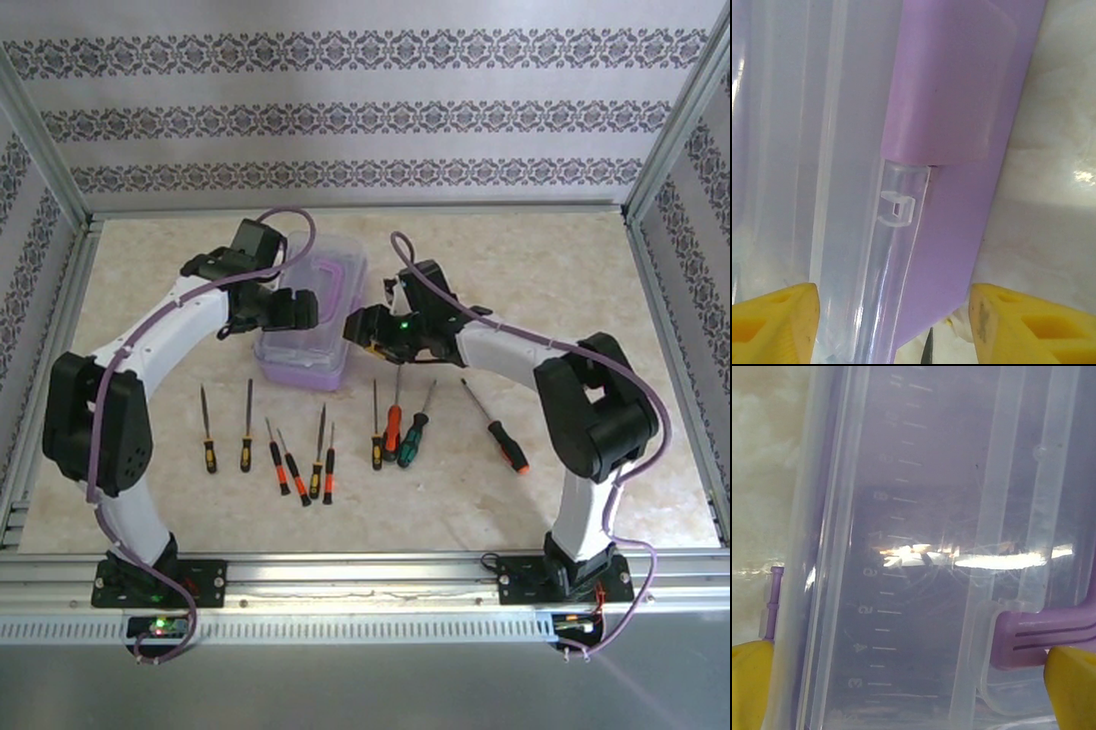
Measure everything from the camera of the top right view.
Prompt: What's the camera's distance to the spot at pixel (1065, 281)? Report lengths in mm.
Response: 138 millimetres.

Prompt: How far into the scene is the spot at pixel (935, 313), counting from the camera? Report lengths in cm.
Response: 15.0 centimetres.

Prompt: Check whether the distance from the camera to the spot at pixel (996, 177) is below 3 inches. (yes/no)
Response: No.

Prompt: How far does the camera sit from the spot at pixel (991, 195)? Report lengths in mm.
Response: 158 millimetres.

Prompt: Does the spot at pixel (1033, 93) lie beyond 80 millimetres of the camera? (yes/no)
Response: Yes.

